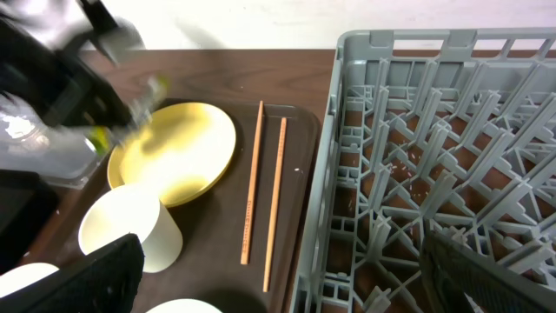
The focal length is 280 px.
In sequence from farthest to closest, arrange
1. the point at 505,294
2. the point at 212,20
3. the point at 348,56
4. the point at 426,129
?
the point at 212,20 → the point at 348,56 → the point at 426,129 → the point at 505,294

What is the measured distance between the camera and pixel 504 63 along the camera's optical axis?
357 mm

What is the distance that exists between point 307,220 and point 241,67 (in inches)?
15.36

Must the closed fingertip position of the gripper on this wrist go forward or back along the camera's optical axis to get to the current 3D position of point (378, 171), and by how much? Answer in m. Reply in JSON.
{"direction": "forward", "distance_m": 0.157}

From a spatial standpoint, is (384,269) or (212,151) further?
(212,151)

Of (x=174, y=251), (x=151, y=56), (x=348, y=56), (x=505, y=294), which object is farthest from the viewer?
(x=151, y=56)

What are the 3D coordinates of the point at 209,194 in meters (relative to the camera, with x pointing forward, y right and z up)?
(0.363, -0.084, -0.051)

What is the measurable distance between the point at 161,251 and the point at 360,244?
0.202 meters

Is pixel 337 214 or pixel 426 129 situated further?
pixel 426 129

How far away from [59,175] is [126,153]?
10.3 centimetres

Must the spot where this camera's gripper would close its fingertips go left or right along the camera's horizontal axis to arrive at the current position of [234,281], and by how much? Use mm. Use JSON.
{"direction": "left", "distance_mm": 43}

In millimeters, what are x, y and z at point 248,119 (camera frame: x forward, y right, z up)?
(438, -42, 55)

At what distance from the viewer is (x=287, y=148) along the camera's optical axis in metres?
0.391

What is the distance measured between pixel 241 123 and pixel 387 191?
23.2 cm

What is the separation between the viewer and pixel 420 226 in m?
0.287

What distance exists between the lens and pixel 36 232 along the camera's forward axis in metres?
0.366

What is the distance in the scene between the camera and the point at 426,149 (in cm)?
29.4

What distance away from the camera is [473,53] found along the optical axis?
0.377 meters

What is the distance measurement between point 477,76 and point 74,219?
0.558 meters

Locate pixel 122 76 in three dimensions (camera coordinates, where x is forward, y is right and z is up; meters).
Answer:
(0.572, -0.313, 0.159)

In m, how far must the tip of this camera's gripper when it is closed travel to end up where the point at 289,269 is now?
0.215

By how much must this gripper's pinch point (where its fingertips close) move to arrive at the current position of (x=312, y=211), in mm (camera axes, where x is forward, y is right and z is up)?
(129, 30, -10)

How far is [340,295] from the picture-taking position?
0.866 ft

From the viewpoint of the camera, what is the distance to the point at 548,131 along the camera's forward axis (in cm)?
32.8

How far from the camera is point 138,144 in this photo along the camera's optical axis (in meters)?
0.430

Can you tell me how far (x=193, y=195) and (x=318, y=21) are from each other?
0.364 metres

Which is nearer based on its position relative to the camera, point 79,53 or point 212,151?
point 79,53
